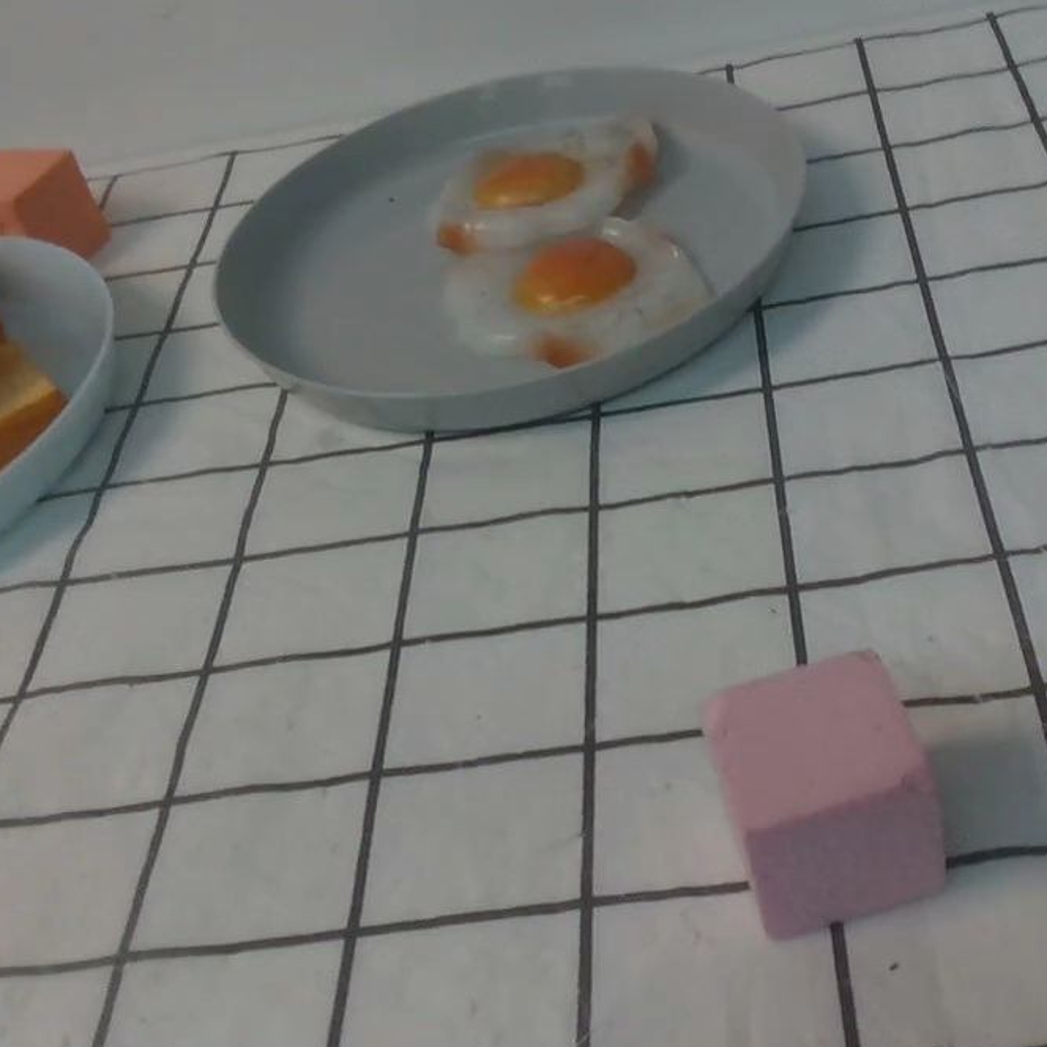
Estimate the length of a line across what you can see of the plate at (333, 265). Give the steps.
True size ≈ 18.3 cm
Opposite edges: (219, 314), (803, 187)
Apparent size = √((803 - 219)² + (314 - 187)²) = 598 px
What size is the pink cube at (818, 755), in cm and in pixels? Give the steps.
True size ≈ 4.7 cm
Opposite edges: (793, 670), (867, 913)
Apparent size = √((867 - 793)² + (913 - 670)²) = 254 px
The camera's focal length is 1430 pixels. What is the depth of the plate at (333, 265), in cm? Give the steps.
Depth = focal length · true size / apparent size = 1430 · 18.3 / 598 = 43.8 cm
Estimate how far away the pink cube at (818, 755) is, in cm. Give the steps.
Depth = focal length · true size / apparent size = 1430 · 4.7 / 254 = 26.5 cm
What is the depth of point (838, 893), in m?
0.26
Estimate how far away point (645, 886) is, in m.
0.28
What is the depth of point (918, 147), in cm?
46.6
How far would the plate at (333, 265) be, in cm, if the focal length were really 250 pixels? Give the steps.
Depth = focal length · true size / apparent size = 250 · 18.3 / 598 = 7.7 cm
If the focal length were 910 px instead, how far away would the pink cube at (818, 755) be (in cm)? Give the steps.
Depth = focal length · true size / apparent size = 910 · 4.7 / 254 = 16.8 cm
